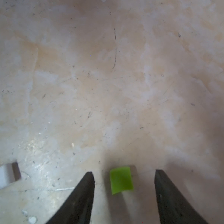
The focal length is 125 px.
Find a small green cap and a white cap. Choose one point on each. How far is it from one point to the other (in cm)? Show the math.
Small green cap: pixel (120, 179), depth ≈ 10.6 cm
White cap: pixel (1, 177), depth ≈ 10.5 cm
Difference in the image plane ≈ 10.0 cm
Depth difference = 10.6 - 10.5 = 0.1 cm
Total distance = sqrt(difference in the image plane^2 + depth difference^2) = sqrt(10.0^2 + 0.1^2) = 10.0 cm
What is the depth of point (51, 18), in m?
0.149
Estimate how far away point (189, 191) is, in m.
0.112
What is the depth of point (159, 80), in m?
0.134
